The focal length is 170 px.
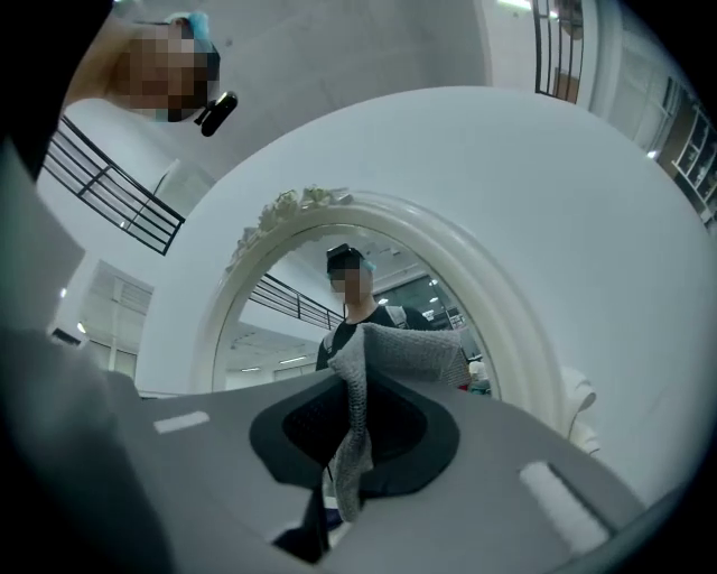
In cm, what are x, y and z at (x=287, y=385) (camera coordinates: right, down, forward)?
(-3.6, 4.9, 7.2)

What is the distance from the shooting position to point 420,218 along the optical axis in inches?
7.07

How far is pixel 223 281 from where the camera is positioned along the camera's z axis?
0.946 feet

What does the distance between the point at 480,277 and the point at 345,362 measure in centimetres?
13.5

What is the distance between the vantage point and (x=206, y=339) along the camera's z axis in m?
0.25

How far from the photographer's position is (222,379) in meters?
0.26

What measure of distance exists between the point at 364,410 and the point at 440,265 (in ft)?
0.49

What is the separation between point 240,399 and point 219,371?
33.5cm

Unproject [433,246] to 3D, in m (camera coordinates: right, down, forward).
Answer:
(0.074, -0.040, 0.164)

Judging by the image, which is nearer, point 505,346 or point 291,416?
point 291,416

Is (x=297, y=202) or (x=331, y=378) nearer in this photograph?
(x=331, y=378)

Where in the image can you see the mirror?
(290, 326)

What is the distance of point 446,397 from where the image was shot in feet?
0.20

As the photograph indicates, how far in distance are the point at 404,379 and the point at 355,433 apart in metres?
0.05

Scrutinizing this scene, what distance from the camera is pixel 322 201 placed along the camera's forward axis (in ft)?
0.83

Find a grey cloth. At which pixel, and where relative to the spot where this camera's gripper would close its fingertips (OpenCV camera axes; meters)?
(387, 353), offset (0.022, -0.012, -0.010)

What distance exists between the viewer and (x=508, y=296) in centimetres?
12.0

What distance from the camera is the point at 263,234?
292 millimetres

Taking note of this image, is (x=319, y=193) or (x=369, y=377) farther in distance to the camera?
(x=319, y=193)
